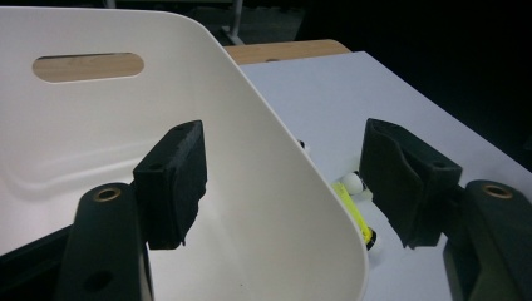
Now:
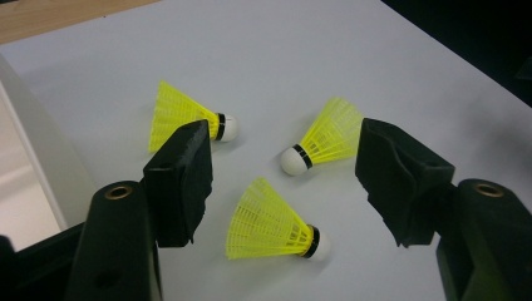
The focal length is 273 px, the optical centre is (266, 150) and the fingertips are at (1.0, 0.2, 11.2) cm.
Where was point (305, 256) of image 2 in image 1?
[364, 250]
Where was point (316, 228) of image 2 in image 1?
[373, 230]
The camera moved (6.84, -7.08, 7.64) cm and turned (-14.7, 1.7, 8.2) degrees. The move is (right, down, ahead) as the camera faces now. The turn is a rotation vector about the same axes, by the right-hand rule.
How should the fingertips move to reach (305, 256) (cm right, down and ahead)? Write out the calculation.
Match in image 1: (364, 250)
Lens distortion: small
Without the rotation = (364, 250) rotated by (14.7, -1.7, -8.2) degrees = (358, 162)
Disparity in y = 162 − 256 = -94 px
Pixels from centre = 162 − 150 = 12 px
Depth = (focal length × move down − pixels from centre × move ahead) ÷ disparity = (273 × (-7.08) − 12 × 7.64) ÷ (-94) = (-1932.84 − 91.68) ÷ (-94) = -2024.52 ÷ (-94) = 21.5 cm
Right of the camera = (x − centre x) × depth ÷ focal length = (305 − 266) × 21.5 ÷ 273 = 3.1 cm
Down from the camera = (y − centre y) × depth ÷ focal length = (256 − 150) × 21.5 ÷ 273 = 8.3 cm
From the fingertips = (right, down, depth) − fingertips = (3.1, 8.3, 21.5) − (1.0, 0.2, 11.2) = (2.1, 8.1, 10.3) cm
If I closed now, would that point be between the fingertips? no
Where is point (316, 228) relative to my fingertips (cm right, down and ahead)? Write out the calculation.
Match in image 1: (373, 230)
Lens distortion: small
Without the rotation = (373, 230) rotated by (14.7, -1.7, -8.2) degrees = (365, 143)
Disparity in y = 143 − 228 = -85 px
Pixels from centre = 143 − 150 = -7 px
Depth = (focal length × move down − pixels from centre × move ahead) ÷ disparity = (273 × (-7.08) − (-7) × 7.64) ÷ (-85) = (-1932.84 − (-53.48)) ÷ (-85) = -1879.36 ÷ (-85) = 22.1 cm
Right of the camera = (x − centre x) × depth ÷ focal length = (316 − 266) × 22.1 ÷ 273 = 4.0 cm
Down from the camera = (y − centre y) × depth ÷ focal length = (228 − 150) × 22.1 ÷ 273 = 6.3 cm
From the fingertips = (right, down, depth) − fingertips = (4.0, 6.3, 22.1) − (1.0, 0.2, 11.2) = (3.0, 6.1, 10.9) cm
If I closed now, would that point be between the fingertips? no
